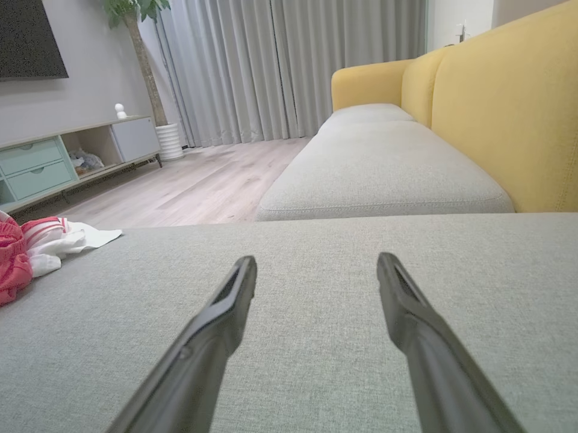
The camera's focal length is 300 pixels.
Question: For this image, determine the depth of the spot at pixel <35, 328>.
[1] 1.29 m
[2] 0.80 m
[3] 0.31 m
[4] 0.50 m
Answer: 3

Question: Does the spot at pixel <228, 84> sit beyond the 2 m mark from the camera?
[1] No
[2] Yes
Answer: 2

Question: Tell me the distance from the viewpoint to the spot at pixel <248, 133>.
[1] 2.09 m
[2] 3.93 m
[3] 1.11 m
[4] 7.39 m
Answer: 2

